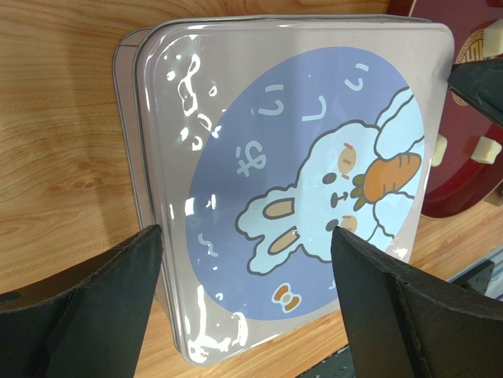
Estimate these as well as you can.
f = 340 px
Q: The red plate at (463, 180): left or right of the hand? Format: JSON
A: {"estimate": "right"}
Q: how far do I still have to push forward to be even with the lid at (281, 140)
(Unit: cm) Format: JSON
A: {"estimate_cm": 4.2}
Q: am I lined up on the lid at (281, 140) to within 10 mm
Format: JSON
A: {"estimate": false}
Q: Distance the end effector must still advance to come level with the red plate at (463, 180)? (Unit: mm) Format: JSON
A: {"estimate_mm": 191}
